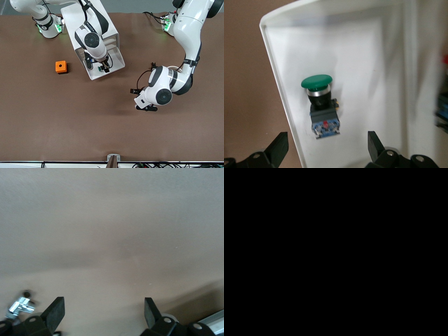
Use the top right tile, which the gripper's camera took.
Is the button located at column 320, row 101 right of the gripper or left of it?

From what I can see, left.

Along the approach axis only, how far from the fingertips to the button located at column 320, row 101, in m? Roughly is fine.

Approx. 0.03m.

